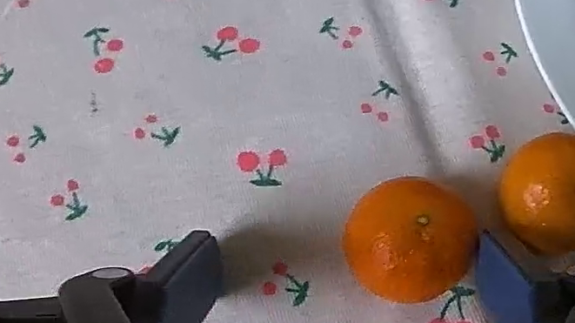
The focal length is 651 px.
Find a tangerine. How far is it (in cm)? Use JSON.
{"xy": [410, 239], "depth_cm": 14.9}
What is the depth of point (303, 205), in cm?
17.5
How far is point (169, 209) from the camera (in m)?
0.17
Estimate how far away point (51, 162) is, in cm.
17.2
